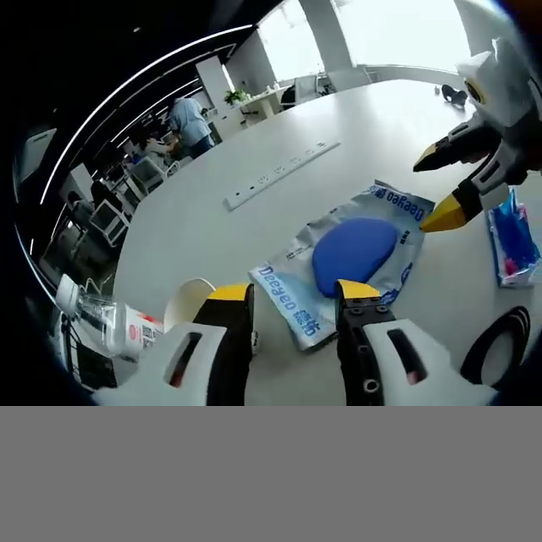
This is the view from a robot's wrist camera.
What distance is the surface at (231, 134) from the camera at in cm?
266.9
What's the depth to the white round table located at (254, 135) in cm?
67.1
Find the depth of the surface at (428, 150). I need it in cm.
15.4
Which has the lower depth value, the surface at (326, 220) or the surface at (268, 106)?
surface at (326, 220)
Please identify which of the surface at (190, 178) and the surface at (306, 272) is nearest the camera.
surface at (306, 272)
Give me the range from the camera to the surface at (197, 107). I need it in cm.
195.2
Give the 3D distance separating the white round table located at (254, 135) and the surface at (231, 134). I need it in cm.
234.3
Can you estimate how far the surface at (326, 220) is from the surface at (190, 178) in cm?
55.2
